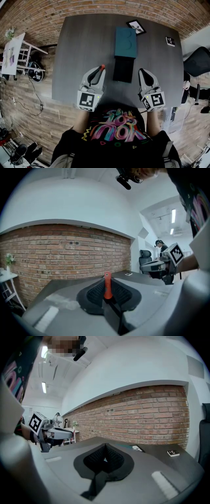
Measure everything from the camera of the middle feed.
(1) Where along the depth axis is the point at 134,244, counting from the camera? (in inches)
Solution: 37.0 in
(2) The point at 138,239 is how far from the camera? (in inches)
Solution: 34.9 in
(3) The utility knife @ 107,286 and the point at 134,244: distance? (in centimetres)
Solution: 106.5 cm
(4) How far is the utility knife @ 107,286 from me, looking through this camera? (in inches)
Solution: 4.0 in
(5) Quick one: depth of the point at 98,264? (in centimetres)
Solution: 65.4 cm
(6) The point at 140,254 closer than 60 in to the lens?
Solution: yes
